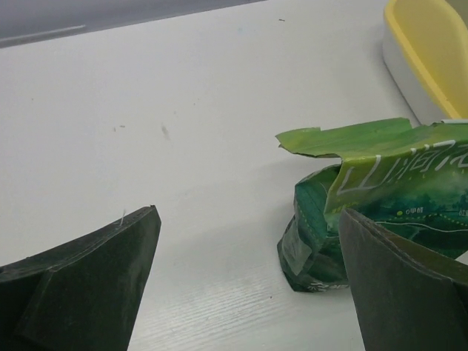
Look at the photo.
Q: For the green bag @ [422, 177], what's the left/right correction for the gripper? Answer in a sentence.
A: The left-right offset of the green bag with respect to the end effector is 13.6 centimeters right.
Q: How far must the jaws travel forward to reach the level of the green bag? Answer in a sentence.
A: For the fingertips to be even with the green bag, the arm must advance 8.4 centimeters.
